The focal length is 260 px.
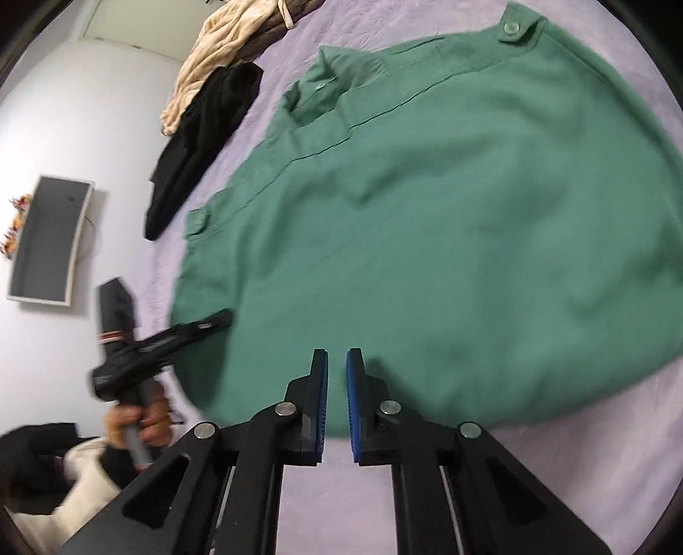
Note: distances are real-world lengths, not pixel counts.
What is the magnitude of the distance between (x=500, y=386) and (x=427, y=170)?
0.131m

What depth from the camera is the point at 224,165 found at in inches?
14.17

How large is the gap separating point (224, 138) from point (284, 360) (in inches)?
15.69

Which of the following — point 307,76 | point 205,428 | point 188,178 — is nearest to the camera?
point 205,428

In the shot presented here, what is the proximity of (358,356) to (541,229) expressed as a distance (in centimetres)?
11.5

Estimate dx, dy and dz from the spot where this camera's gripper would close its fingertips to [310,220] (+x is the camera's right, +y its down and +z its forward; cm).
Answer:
(-2.0, -9.1, 7.1)

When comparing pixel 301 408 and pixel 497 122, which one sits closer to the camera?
pixel 301 408

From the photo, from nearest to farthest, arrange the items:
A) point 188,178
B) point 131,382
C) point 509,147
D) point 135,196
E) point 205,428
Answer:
point 205,428, point 509,147, point 131,382, point 188,178, point 135,196

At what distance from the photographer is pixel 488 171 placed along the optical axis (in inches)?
4.89

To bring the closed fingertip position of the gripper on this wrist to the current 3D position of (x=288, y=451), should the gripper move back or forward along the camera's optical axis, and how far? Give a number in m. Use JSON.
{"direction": "back", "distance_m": 0.063}

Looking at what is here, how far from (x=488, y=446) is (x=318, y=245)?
16.7cm

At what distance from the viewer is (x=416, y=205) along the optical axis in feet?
0.484

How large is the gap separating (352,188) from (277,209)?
0.070 m

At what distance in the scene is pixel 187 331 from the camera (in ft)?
0.704

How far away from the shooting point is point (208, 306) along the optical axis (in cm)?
26.3

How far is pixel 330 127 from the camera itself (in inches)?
7.78

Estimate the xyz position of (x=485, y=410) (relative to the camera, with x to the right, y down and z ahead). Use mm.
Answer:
(71, 57, 98)

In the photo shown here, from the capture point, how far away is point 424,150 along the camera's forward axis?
150 millimetres

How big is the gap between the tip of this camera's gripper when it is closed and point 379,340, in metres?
0.027

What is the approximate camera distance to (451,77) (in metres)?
0.134

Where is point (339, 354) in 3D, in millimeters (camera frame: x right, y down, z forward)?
(3, 39, 154)

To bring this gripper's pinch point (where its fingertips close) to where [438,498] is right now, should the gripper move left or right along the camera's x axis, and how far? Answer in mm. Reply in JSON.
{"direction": "right", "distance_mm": 23}

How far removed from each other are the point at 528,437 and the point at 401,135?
210mm

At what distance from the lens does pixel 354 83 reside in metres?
0.195

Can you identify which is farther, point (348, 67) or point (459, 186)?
point (348, 67)

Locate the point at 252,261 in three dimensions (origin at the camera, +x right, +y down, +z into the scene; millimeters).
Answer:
(-76, -25, 232)
